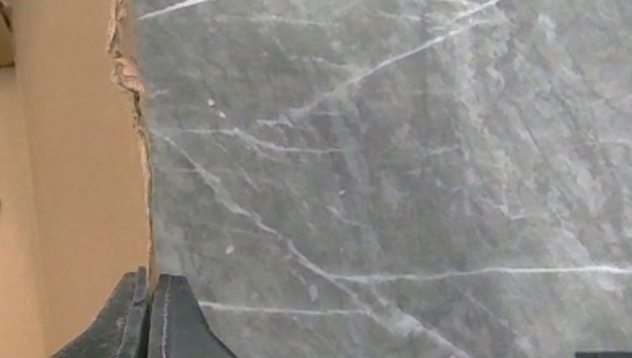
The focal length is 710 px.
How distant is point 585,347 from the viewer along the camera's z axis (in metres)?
0.427

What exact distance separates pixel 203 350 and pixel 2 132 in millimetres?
371

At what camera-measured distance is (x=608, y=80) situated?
0.470 meters

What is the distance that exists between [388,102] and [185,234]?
0.149m

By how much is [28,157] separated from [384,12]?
24.2 centimetres

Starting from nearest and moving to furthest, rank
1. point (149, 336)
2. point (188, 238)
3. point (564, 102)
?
point (149, 336)
point (188, 238)
point (564, 102)

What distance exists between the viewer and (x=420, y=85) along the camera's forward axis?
45.6 centimetres

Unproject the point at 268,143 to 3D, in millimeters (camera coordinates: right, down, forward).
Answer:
(-31, -22, 436)

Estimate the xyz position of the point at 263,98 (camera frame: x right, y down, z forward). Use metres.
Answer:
(-0.034, -0.050, 0.443)

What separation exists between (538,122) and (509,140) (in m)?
0.021

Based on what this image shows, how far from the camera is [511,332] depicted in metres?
0.424

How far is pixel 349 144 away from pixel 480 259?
10.2cm

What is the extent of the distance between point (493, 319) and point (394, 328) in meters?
0.056

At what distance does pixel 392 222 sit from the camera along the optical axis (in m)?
0.432

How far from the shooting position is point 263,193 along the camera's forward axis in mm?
428

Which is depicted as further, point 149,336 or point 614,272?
point 614,272

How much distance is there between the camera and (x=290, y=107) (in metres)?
0.443

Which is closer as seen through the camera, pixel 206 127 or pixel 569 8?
pixel 206 127

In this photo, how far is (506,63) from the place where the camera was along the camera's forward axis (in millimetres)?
465

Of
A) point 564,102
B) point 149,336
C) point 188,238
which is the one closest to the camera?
point 149,336

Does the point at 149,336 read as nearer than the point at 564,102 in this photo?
Yes

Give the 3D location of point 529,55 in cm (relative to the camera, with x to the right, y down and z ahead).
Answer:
(12.8, -7.6, 46.8)

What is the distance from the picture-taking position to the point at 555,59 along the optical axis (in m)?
0.469
